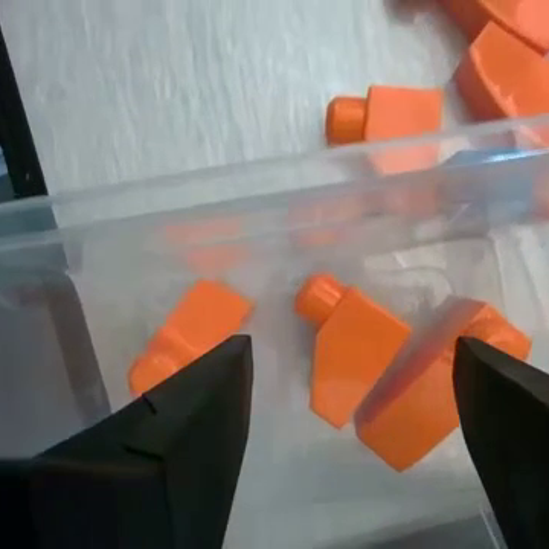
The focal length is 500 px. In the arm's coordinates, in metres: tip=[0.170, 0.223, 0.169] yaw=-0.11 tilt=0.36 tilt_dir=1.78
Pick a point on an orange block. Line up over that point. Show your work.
Orange block: at (212, 311)
Going straight down, the gripper lands at: (367, 305)
Gap right in the image ≈ -0.078 m
Gap up in the image ≈ -0.005 m
Image right, in the arm's axes = (cos(yaw), sin(yaw)) = (cos(-0.11), sin(-0.11)) = (0.994, -0.110)
Image up, in the arm's axes = (-sin(yaw), cos(yaw)) = (0.110, 0.994)
Move = gap right × image right + gap up × image up = -0.078 × (0.994, -0.110) + (-0.005) × (0.110, 0.994) = (-0.078, 0.004) m
Target = tip + move = (0.170, 0.223) + (-0.078, 0.004) = (0.092, 0.227) m
Distance to move = √((-0.078)² + 0.004²) = 0.078 m
Already lined up (within 0.02 m)? 0.078 ≥ 0.02, so no
